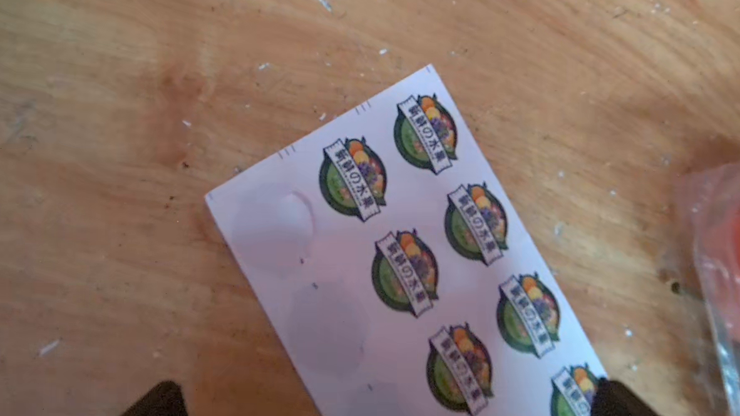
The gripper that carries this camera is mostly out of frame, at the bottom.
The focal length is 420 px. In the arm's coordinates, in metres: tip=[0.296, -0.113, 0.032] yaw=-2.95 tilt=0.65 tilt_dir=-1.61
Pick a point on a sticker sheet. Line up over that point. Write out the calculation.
Sticker sheet: at (413, 309)
Where the gripper would land: (371, 374)
Offset right in the picture ≈ 0.012 m
Offset up in the picture ≈ 0.016 m
Picture right, in the arm's axes = (cos(yaw), sin(yaw)) = (cos(-2.95), sin(-2.95)) = (-0.982, -0.190)
Picture up, in the arm's axes = (-sin(yaw), cos(yaw)) = (0.190, -0.982)
Move = offset right × picture right + offset up × picture up = 0.012 × (-0.982, -0.190) + 0.016 × (0.190, -0.982) = (-0.009, -0.018) m
Target = tip + move = (0.296, -0.113) + (-0.009, -0.018) = (0.287, -0.131) m
Length of the move = √((-0.009)² + (-0.018)²) = 0.02012 m
Lined up already (within 0.02 m)? 0.02012 ≥ 0.02, so no
